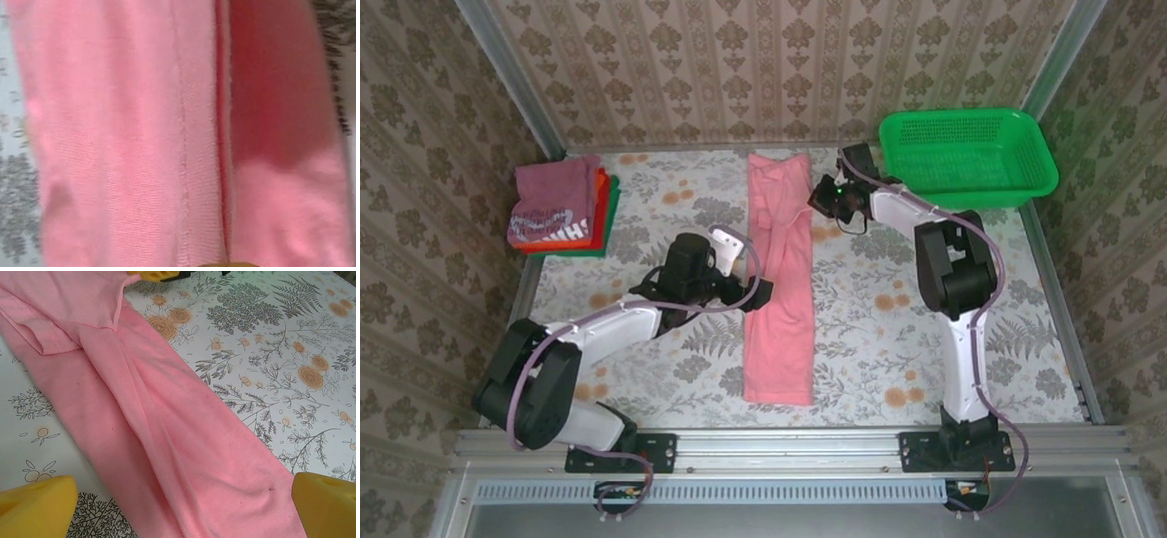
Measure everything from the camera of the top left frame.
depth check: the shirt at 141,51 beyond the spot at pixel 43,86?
no
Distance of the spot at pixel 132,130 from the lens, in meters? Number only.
0.155
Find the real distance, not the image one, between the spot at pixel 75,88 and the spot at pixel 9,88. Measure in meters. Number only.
0.093
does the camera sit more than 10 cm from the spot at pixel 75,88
yes
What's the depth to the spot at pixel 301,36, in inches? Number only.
4.8
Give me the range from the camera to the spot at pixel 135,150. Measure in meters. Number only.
0.155
